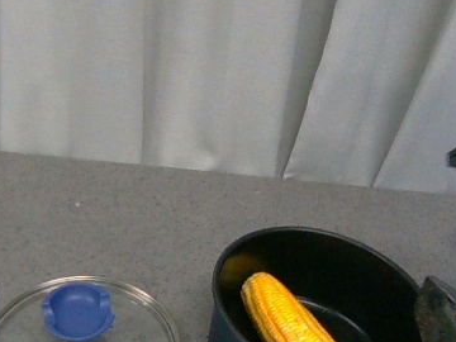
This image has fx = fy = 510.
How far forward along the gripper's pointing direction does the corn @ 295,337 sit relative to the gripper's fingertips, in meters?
0.200
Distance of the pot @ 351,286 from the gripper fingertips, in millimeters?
400
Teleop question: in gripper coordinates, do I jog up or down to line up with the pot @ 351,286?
down
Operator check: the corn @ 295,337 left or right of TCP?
right
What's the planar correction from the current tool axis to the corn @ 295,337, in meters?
0.097 right / 0.215 down
